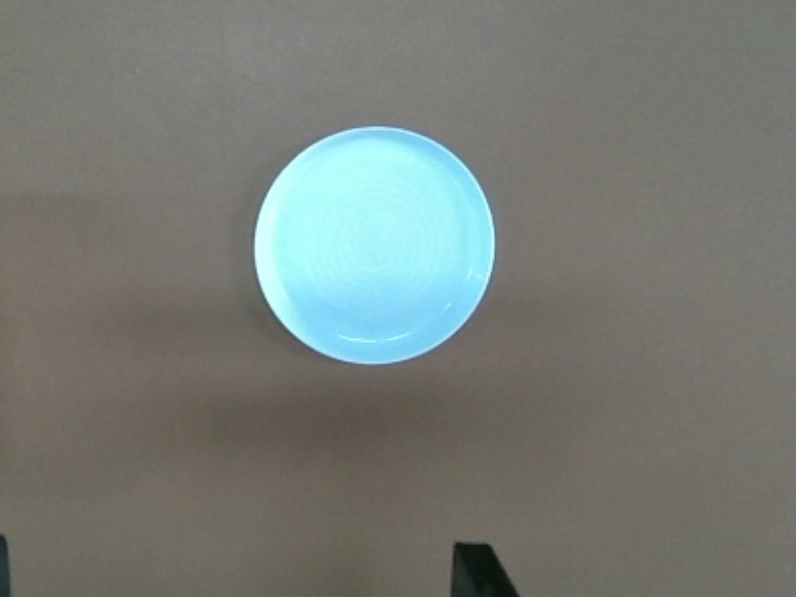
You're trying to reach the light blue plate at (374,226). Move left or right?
Right

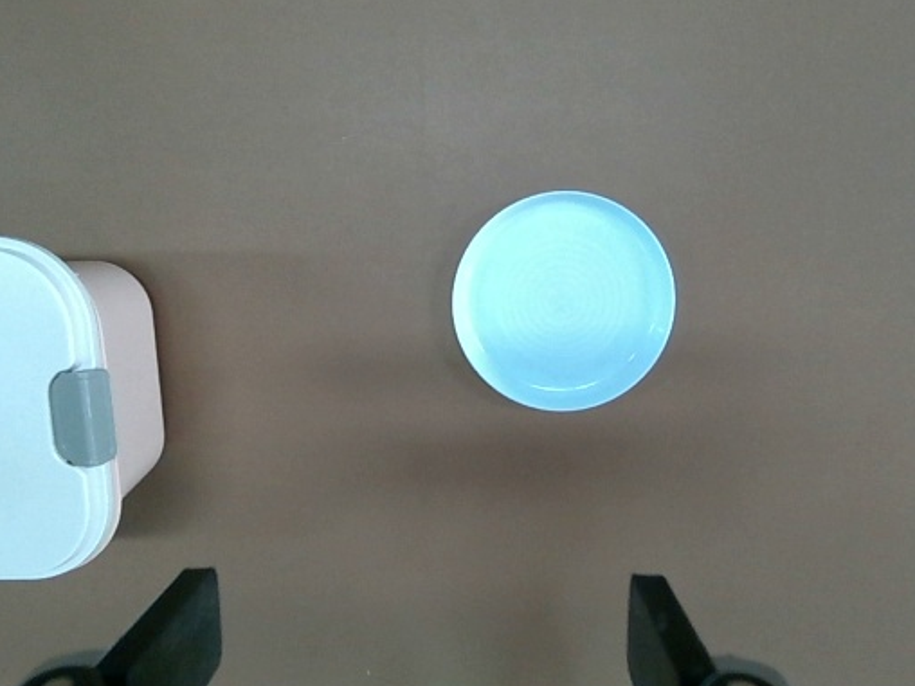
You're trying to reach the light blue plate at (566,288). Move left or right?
Right

